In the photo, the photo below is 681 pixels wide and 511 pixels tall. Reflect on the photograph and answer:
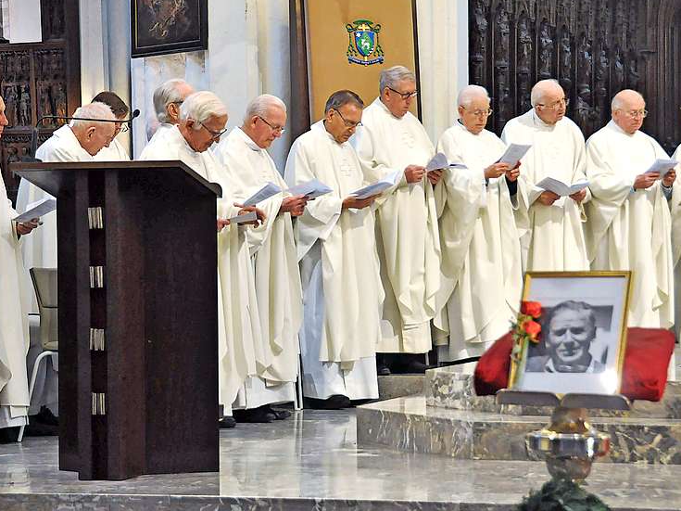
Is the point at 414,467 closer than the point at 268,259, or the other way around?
the point at 414,467

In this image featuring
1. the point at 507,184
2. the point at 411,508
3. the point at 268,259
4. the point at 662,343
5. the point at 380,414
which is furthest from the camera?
the point at 507,184

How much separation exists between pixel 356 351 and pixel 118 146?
1868 mm

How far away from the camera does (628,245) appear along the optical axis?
890 centimetres

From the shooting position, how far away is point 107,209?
203 inches

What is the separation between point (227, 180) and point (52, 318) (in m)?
1.18

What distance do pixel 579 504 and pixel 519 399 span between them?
293 mm

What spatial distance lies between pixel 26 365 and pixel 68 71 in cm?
538

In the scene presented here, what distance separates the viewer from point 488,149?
8734 millimetres

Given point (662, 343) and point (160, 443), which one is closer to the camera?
point (662, 343)

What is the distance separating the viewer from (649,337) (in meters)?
3.30

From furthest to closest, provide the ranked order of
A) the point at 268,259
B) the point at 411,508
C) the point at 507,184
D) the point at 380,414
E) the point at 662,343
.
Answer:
the point at 507,184 → the point at 268,259 → the point at 380,414 → the point at 411,508 → the point at 662,343

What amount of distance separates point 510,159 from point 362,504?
3.77 m

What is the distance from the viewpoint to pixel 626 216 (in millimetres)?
8901

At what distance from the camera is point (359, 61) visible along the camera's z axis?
351 inches

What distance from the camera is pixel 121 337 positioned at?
5172 mm

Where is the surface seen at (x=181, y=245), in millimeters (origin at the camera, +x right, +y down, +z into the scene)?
(-640, -41, 5361)

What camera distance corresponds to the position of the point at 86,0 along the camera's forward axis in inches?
472

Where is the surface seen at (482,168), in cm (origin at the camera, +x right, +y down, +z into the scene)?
(90, -55, 844)

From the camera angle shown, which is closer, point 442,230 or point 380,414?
point 380,414

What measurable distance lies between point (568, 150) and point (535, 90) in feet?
1.59

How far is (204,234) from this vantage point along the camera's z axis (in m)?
5.38

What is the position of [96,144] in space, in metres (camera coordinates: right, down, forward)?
(-1.34, -0.61, 7.35)
